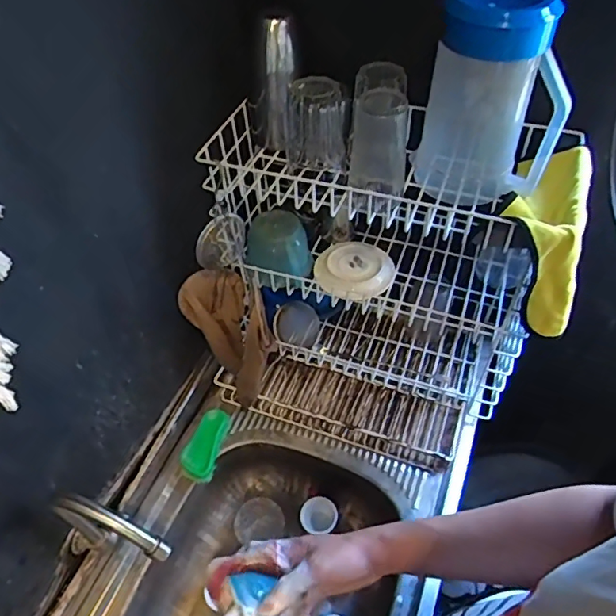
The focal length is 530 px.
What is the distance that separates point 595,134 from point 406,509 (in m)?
0.656

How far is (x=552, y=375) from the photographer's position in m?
1.192

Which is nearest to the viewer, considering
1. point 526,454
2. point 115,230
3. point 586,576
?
point 586,576

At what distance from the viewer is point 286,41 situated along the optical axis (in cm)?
70.5

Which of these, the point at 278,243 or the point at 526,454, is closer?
the point at 278,243

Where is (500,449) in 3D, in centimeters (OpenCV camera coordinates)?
(44.3, 32.5, 120.9)

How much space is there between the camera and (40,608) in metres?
0.711

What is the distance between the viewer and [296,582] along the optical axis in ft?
1.740

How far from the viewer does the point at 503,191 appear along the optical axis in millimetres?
704

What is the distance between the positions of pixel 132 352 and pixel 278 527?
41.3 centimetres

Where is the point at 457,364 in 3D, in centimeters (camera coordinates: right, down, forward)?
(28.5, 10.7, 100.2)

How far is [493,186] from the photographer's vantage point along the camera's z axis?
0.699 metres

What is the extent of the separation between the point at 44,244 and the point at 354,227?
1.741ft

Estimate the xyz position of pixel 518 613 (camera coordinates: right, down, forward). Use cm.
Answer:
(13.5, 19.6, 33.9)

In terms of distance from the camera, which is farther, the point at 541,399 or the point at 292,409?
the point at 541,399

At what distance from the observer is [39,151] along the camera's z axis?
0.526 m

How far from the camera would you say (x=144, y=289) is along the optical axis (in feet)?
2.473

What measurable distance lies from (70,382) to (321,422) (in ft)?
1.429

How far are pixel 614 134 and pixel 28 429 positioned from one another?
2.860ft

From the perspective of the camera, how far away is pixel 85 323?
64.7 centimetres

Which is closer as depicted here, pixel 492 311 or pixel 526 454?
pixel 492 311

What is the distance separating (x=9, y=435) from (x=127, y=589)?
0.356m

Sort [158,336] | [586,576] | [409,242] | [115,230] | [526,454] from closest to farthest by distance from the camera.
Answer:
[586,576]
[115,230]
[158,336]
[409,242]
[526,454]
